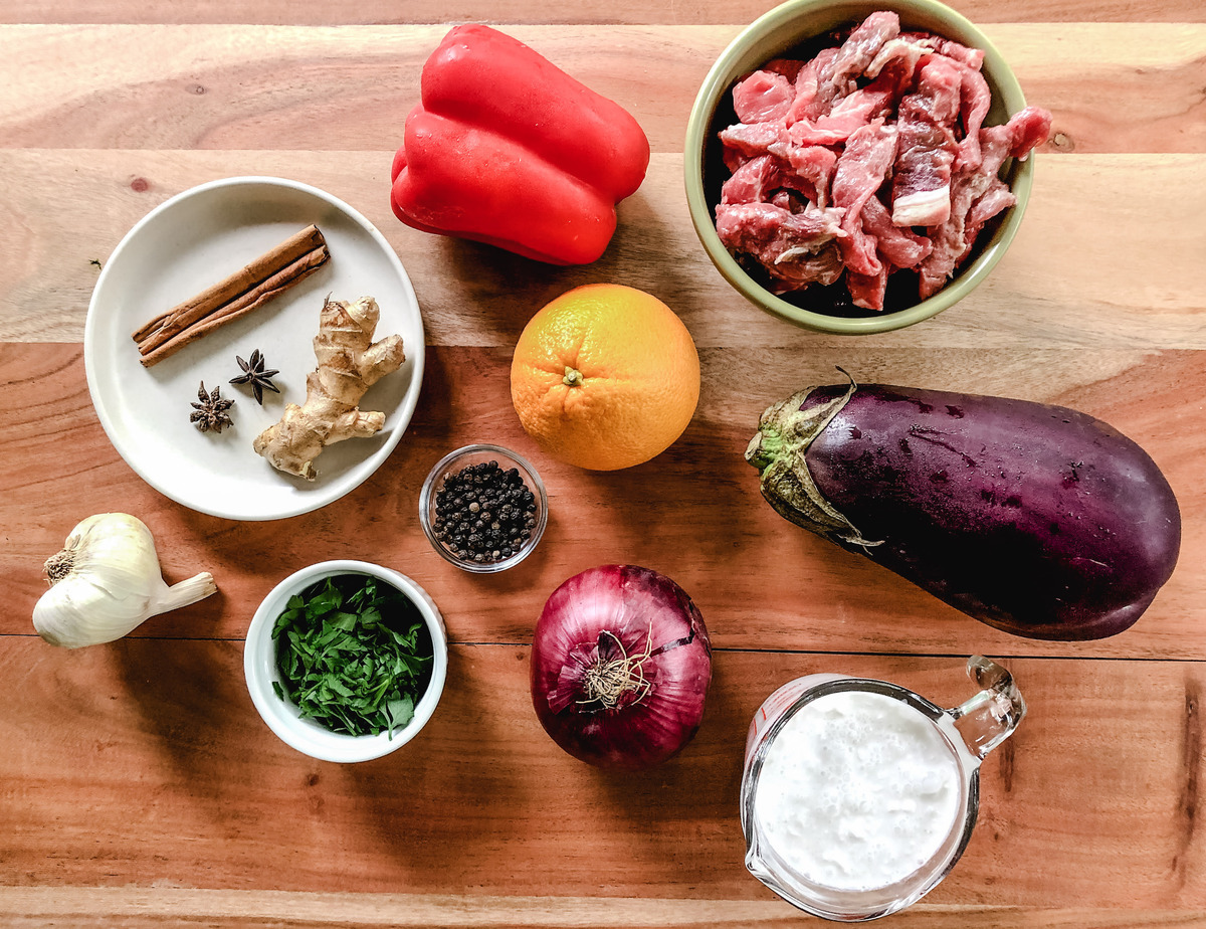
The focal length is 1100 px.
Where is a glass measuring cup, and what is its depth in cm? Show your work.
Pixel: (929, 725)
Edge pixels: (750, 873), (1011, 680)
Size in pixels = √((1011 − 750)² + (873 − 680)²) = 325 px
True size ≈ 13.0 cm
Distance = focal length × true size / size in pixels = 1100 × 13.0 / 325 = 44.0 cm
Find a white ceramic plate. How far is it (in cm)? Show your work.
Pixel: (272, 330)
Edge pixels: (193, 508), (289, 182)
Size in pixels = √((289 − 193)² + (508 − 182)²) = 340 px
True size ≈ 15.2 cm
Distance = focal length × true size / size in pixels = 1100 × 15.2 / 340 = 49.2 cm
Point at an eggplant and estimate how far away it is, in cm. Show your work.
Pixel: (977, 502)
Edge pixels: (760, 433), (1176, 560)
Size in pixels = √((1176 − 760)² + (560 − 433)²) = 435 px
True size ≈ 16.9 cm
Distance = focal length × true size / size in pixels = 1100 × 16.9 / 435 = 42.7 cm
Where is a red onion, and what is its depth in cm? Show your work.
Pixel: (621, 666)
Edge pixels: (616, 565), (626, 767)
Size in pixels = √((626 − 616)² + (767 − 565)²) = 202 px
True size ≈ 8.2 cm
Distance = focal length × true size / size in pixels = 1100 × 8.2 / 202 = 44.7 cm
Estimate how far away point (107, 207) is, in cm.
50.0
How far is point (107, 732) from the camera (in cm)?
51.1
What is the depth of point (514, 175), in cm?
43.3
